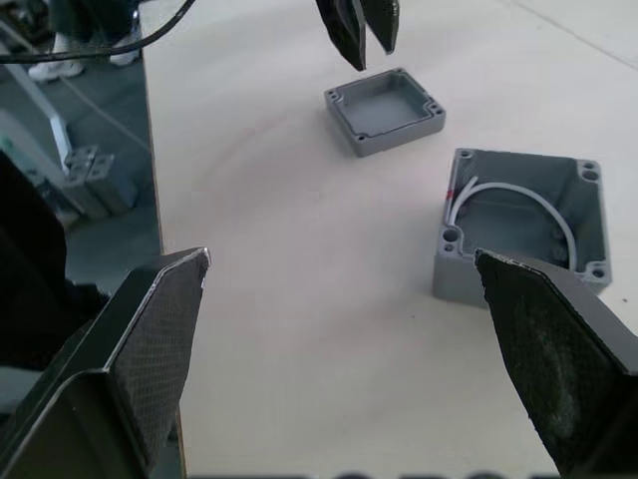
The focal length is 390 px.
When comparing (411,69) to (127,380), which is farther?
(411,69)

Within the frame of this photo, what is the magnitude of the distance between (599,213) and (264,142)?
0.24 metres

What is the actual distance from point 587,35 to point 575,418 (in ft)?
1.33

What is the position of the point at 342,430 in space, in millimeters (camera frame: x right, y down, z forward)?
(11, 91, 182)

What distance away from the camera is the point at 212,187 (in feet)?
0.99

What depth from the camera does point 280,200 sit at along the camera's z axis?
282mm

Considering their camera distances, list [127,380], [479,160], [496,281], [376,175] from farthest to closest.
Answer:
[376,175], [479,160], [496,281], [127,380]

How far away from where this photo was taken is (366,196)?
0.27 metres

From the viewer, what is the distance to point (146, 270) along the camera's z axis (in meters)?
0.08

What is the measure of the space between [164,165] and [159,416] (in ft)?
0.96

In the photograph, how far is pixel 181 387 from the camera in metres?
0.08

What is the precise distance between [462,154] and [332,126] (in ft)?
0.47

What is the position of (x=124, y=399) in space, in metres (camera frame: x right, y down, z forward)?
(-0.030, 0.025, 0.060)

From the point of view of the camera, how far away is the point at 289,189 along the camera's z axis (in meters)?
0.29

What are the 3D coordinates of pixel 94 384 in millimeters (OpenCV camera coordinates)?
(-33, 22, 57)

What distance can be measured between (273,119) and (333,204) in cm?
12.1

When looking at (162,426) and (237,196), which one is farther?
(237,196)

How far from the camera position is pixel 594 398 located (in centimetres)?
6.1

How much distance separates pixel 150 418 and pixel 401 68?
0.32m

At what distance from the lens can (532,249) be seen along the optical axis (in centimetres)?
21.4

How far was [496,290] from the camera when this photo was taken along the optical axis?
0.09m

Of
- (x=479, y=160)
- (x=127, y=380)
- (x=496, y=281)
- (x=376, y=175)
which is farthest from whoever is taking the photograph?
(x=376, y=175)

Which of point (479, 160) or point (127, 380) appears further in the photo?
point (479, 160)
